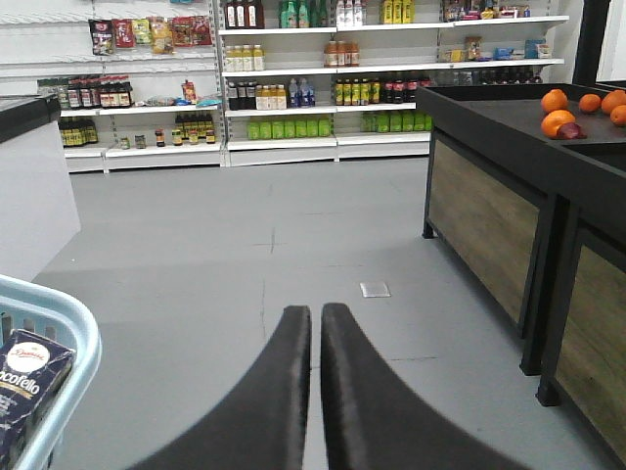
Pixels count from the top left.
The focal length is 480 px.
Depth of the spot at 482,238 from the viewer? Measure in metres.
1.807 metres
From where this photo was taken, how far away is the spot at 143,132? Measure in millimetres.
4158 millimetres
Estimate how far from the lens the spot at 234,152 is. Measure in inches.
155.5 inches
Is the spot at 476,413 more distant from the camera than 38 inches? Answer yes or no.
Yes
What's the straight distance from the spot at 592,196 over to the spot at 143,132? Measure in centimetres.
379.4 centimetres
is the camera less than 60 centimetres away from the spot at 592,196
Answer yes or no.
No
